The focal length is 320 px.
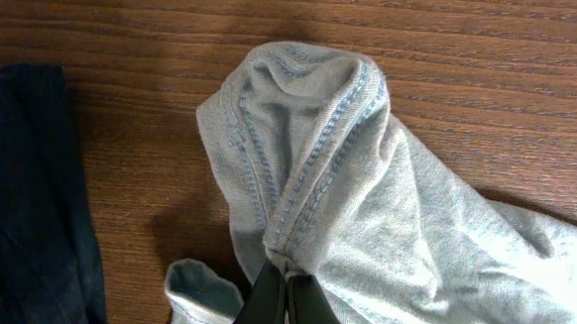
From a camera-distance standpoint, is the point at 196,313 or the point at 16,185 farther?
the point at 196,313

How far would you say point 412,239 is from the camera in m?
0.123

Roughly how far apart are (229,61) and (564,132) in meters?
0.128

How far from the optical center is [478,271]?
126 mm

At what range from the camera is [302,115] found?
0.116m

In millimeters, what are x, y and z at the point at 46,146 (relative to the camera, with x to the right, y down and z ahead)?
(-81, -5, 107)

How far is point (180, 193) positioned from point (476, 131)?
0.118m

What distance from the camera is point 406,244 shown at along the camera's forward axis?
0.123 m

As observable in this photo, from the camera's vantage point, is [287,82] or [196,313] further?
[196,313]

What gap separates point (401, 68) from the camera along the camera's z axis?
117 millimetres

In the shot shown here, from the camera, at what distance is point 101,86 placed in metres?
0.128

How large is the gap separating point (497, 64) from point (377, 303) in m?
0.101

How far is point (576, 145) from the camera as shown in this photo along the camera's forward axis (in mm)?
117

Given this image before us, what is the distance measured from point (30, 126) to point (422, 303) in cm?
15.6

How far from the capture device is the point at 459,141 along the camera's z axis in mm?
120

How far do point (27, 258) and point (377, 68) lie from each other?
12.4 cm

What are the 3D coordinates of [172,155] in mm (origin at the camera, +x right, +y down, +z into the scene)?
(-47, -3, 130)

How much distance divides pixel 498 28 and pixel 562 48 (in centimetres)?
2.4

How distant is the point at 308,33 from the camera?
11.8 cm

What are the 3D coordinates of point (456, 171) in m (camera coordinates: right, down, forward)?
(0.064, 0.004, 0.122)

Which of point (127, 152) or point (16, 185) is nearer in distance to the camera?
point (16, 185)
